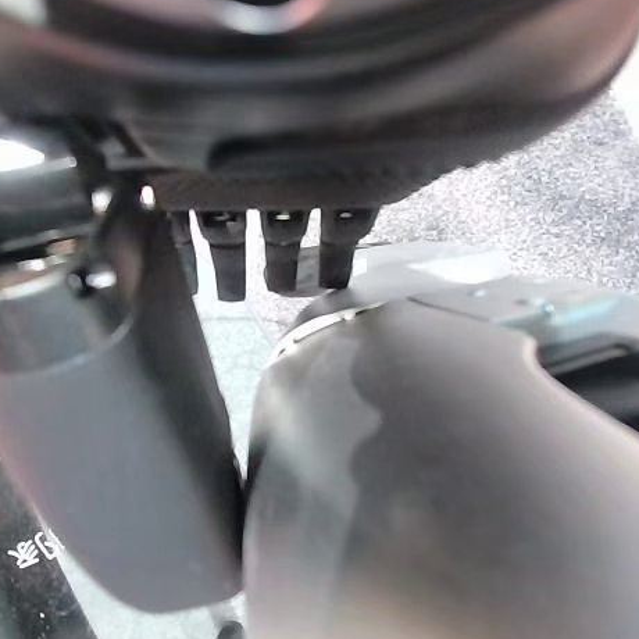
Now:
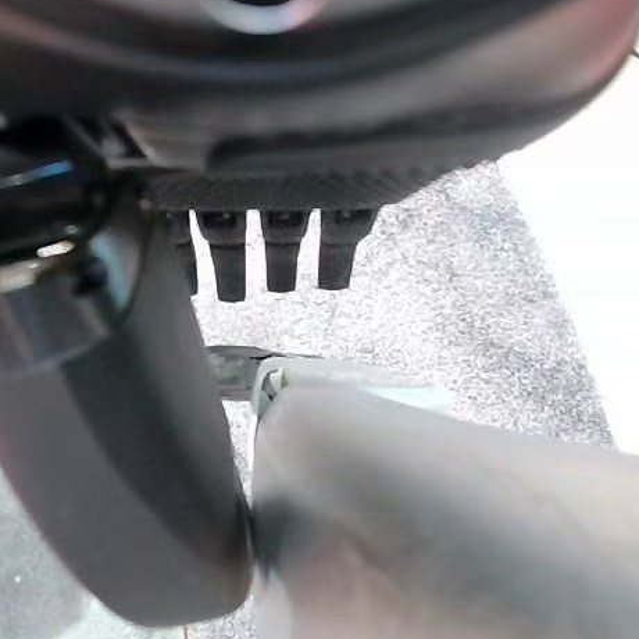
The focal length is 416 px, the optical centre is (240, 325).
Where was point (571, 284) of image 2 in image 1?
out of view
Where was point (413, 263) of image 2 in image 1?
hidden
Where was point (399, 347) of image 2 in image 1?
[463, 219]
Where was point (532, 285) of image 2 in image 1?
[602, 127]
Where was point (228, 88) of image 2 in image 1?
on the gripper
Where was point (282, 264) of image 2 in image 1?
on the gripper
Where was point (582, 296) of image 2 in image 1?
out of view
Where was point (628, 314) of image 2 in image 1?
out of view
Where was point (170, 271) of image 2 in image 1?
on the gripper
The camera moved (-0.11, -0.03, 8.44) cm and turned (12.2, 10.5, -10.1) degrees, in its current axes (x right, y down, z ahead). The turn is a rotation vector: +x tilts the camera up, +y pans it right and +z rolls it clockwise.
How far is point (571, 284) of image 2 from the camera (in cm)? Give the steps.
Match in image 1: out of view, so can't triangulate
Depth by eye: about 50.4 cm
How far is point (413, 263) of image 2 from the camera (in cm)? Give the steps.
Match in image 1: hidden, so can't triangulate
Depth by eye: about 50.8 cm
